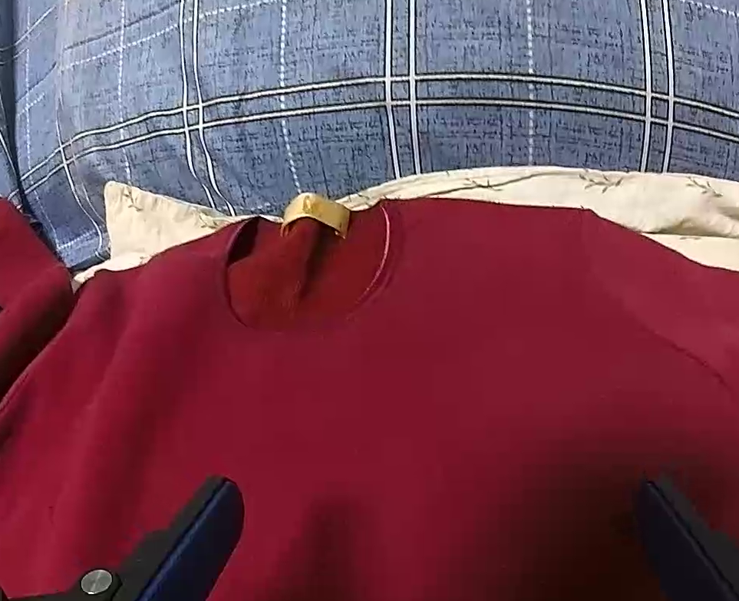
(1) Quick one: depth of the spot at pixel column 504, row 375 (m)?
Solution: 0.156 m
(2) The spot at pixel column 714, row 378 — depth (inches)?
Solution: 4.6 in
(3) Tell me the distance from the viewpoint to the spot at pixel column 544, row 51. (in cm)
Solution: 23.0 cm
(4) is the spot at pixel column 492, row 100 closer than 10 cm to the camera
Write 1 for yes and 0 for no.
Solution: 0
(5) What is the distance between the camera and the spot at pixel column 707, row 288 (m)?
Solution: 0.175 m
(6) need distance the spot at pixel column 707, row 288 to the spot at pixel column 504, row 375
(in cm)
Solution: 11.3 cm
